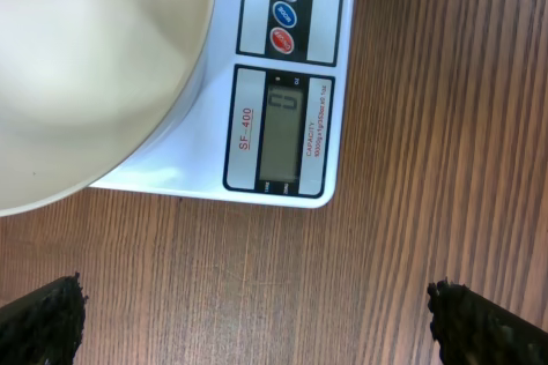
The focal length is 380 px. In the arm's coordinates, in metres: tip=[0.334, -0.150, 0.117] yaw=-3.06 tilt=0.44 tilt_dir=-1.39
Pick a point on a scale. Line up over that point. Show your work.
Scale: at (249, 153)
Spot straight below the gripper: (276, 221)
Gap right in the image ≈ -0.015 m
Gap up in the image ≈ 0.040 m
Image right, in the arm's axes = (cos(yaw), sin(yaw)) = (cos(-3.06), sin(-3.06)) = (-0.997, -0.082)
Image up, in the arm's axes = (-sin(yaw), cos(yaw)) = (0.082, -0.997)
Move = gap right × image right + gap up × image up = -0.015 × (-0.997, -0.082) + 0.040 × (0.082, -0.997) = (0.018, -0.039) m
New position = tip + move = (0.334, -0.150) + (0.018, -0.039) = (0.352, -0.189) m
Distance to move = √(0.018² + (-0.039)²) = 0.043 m
Already lined up (within 0.02 m)? 0.043 ≥ 0.02, so no
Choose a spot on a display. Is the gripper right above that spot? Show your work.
Display: at (280, 156)
Spot straight below the gripper: (276, 221)
Gap right in the image ≈ 0.002 m
Gap up in the image ≈ 0.039 m
Image right, in the arm's axes = (cos(yaw), sin(yaw)) = (cos(-3.06), sin(-3.06)) = (-0.997, -0.082)
Image up, in the arm's axes = (-sin(yaw), cos(yaw)) = (0.082, -0.997)
Move = gap right × image right + gap up × image up = 0.002 × (-0.997, -0.082) + 0.039 × (0.082, -0.997) = (0.001, -0.039) m
New position = tip + move = (0.334, -0.150) + (0.001, -0.039) = (0.335, -0.189) m
Distance to move = √(0.001² + (-0.039)²) = 0.039 m
Lined up (within 0.02 m)? 0.039 ≥ 0.02, so no
